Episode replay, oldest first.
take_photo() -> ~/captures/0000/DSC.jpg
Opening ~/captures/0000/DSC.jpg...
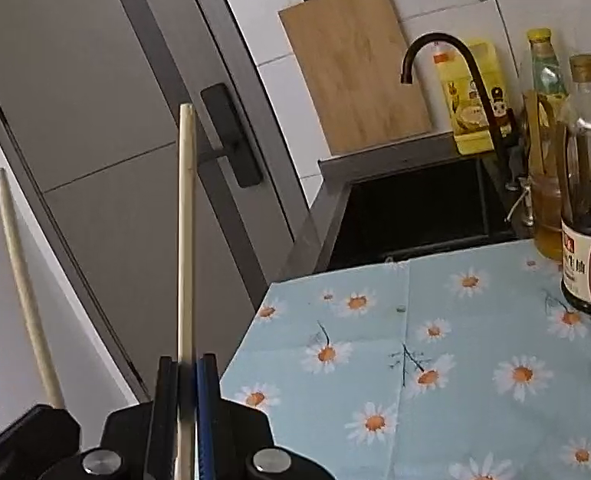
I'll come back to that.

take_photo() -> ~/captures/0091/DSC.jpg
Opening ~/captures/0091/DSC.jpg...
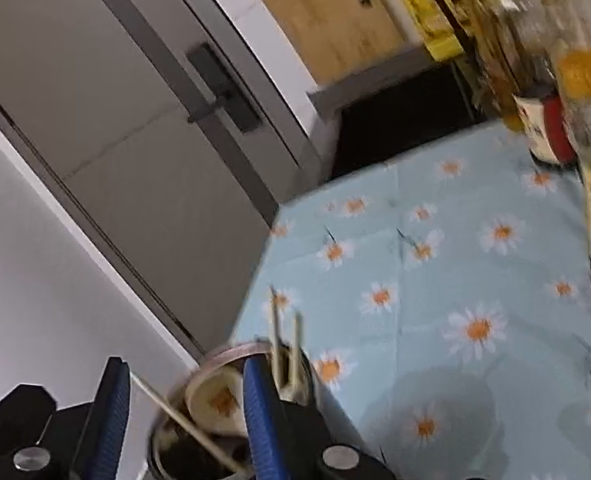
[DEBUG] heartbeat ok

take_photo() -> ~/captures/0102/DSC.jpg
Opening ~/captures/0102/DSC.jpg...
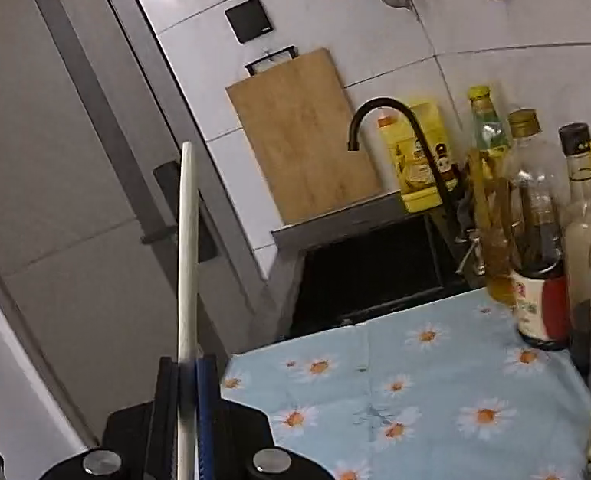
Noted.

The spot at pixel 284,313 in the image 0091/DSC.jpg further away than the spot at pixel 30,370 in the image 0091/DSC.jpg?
no
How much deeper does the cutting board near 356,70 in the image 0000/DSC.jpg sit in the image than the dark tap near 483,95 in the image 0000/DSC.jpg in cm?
16.4 cm
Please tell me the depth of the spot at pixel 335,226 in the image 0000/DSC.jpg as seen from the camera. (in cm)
87.4 cm
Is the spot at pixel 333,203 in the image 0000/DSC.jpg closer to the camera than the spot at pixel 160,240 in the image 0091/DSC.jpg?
yes
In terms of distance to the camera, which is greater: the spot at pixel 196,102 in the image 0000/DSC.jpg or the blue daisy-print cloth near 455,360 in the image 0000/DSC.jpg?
the spot at pixel 196,102 in the image 0000/DSC.jpg
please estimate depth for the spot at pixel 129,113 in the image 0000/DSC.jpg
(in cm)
123.1 cm
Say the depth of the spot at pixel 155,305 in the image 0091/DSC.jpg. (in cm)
182.3 cm
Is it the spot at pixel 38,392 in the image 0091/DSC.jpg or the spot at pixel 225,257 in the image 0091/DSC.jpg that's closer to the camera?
the spot at pixel 38,392 in the image 0091/DSC.jpg
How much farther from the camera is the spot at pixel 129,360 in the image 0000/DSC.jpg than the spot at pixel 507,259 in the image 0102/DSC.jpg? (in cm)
114.2 cm
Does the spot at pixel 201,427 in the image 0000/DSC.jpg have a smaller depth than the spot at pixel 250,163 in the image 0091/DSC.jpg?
yes
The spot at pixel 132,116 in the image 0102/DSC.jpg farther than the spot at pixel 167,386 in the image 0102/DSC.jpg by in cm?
104.2 cm
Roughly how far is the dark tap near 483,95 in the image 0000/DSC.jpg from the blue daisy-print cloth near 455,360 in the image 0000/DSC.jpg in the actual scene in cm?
59.7 cm
